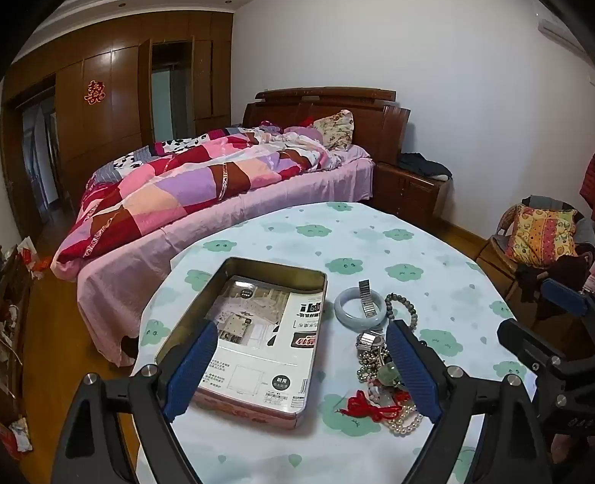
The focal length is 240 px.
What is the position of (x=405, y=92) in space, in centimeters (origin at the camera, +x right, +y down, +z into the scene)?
(88.6, -126.1, 151.5)

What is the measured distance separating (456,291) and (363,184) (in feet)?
4.611

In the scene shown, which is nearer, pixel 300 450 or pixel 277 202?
pixel 300 450

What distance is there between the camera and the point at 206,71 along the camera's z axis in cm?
254.3

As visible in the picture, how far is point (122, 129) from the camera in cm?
213.8

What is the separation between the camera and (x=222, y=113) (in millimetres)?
3128

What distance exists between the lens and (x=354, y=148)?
5.620 ft

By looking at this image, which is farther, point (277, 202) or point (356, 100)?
point (356, 100)

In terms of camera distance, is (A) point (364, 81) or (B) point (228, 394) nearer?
(B) point (228, 394)

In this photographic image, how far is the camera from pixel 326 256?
416 mm

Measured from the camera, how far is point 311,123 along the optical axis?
6.267 feet

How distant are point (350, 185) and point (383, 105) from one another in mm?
802

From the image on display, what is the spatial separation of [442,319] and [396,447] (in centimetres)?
20.2

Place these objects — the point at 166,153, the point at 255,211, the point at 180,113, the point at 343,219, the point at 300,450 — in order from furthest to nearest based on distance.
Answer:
the point at 180,113 > the point at 166,153 > the point at 255,211 > the point at 343,219 > the point at 300,450

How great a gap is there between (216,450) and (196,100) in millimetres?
3636

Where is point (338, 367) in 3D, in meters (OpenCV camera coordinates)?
(0.046, 0.141, 0.235)

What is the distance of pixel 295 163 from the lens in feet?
4.358

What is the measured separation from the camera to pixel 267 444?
0.153 meters

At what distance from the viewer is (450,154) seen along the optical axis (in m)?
1.481

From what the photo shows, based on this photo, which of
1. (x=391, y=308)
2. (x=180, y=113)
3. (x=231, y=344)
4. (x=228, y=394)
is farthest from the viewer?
(x=180, y=113)

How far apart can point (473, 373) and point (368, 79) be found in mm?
2245

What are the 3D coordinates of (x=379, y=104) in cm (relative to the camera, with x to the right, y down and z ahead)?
(66.9, -115.0, 161.7)

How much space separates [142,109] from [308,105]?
7.006 ft
